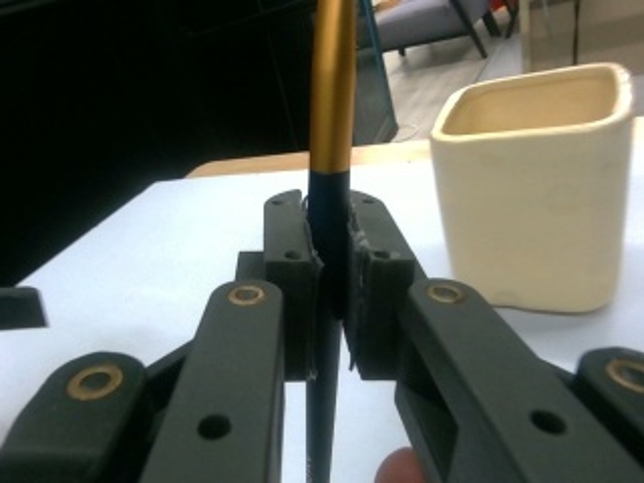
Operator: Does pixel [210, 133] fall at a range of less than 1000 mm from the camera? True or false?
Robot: false
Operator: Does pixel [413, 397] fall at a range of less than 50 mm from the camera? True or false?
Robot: false
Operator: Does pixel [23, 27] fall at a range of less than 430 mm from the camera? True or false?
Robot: false
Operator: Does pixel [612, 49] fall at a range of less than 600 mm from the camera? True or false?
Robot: false
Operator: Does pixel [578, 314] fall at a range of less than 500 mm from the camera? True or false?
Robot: true
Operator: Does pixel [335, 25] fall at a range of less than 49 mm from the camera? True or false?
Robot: false
